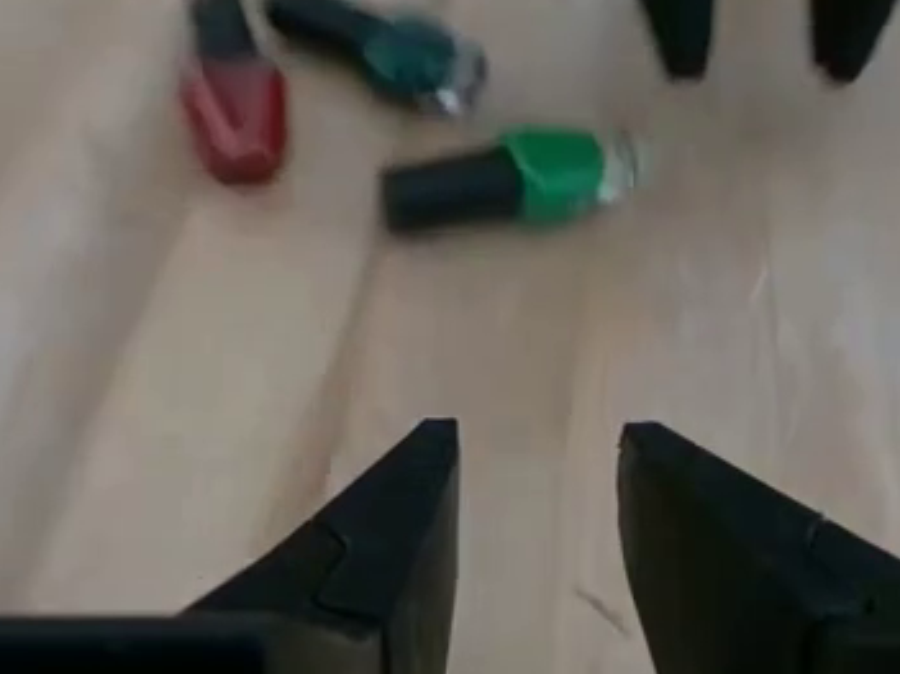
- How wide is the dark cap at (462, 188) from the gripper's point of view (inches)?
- 0.6 inches
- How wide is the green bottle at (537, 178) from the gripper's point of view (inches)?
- 0.8 inches
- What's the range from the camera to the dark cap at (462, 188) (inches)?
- 7.7 inches
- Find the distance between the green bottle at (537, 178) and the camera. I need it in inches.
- 7.7 inches
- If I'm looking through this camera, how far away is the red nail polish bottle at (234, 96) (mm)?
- 204 millimetres
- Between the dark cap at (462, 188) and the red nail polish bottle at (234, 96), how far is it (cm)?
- 6.2 centimetres
